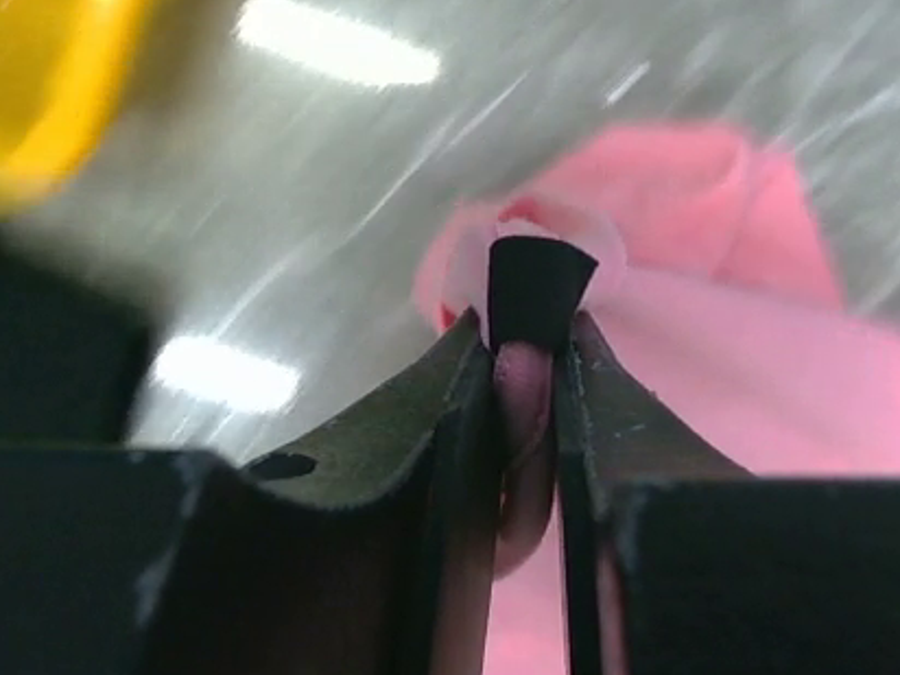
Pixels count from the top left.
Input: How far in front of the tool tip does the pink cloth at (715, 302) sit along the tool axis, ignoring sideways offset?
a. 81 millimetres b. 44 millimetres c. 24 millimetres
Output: a. 81 millimetres
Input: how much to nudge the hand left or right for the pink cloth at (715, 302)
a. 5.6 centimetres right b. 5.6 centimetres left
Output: a. 5.6 centimetres right
